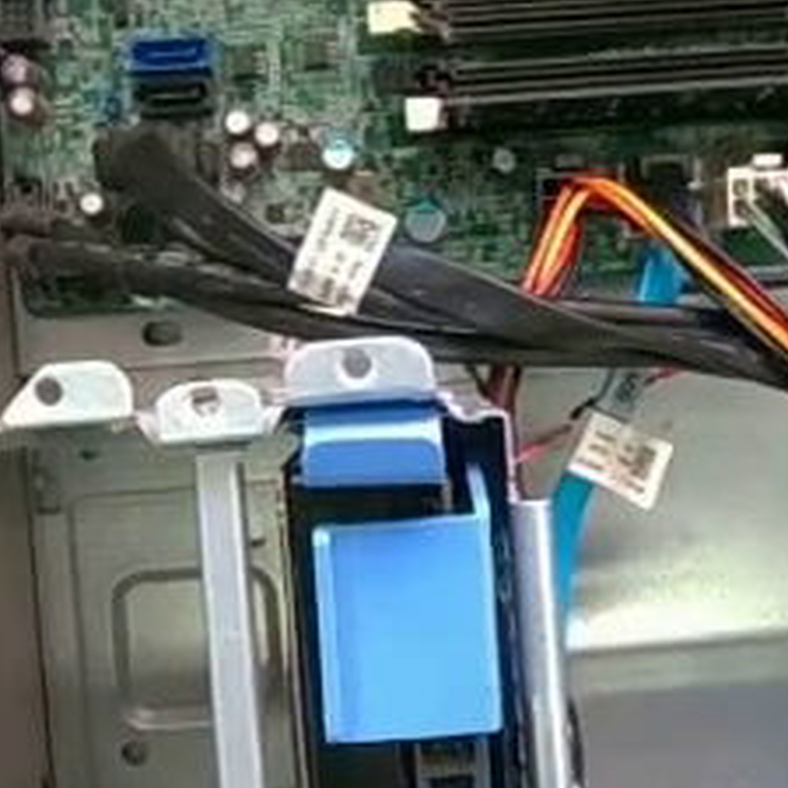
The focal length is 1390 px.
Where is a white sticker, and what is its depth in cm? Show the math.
Position in the image: (351, 236)
Opposite edges: (316, 300), (364, 203)
Apparent size = sqrt((364 - 316)^2 + (300 - 203)^2) = 108 px
Real size: about 1.9 cm
Distance from the camera = focal length * real size / apparent size = 1390 * 1.9 / 108 = 24.5 cm
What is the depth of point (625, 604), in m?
0.326
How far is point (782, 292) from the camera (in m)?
0.316
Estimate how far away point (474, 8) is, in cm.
29.3
